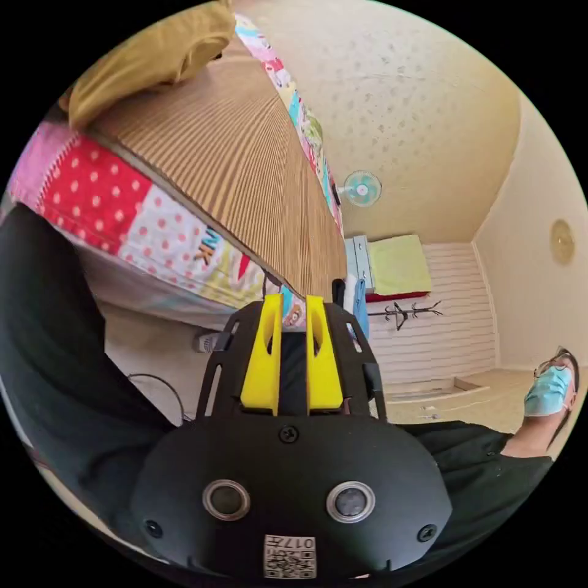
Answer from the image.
Q: Which has the larger distance to the camera, point (413, 325) or point (148, 237)?
(1) point (413, 325)
(2) point (148, 237)
A: 1
Q: I'd like the distance from the camera to point (430, 260).
(1) 1.19 m
(2) 12.08 m
(3) 2.58 m
(4) 5.58 m
A: 3
Q: Let me know the depth of point (430, 356).
(1) 2.25 m
(2) 1.13 m
(3) 4.49 m
(4) 8.93 m
A: 1
Q: How long would a straight line from point (394, 282) to point (413, 325) be?
(1) 0.80 m
(2) 1.47 m
(3) 2.69 m
(4) 0.44 m
A: 1
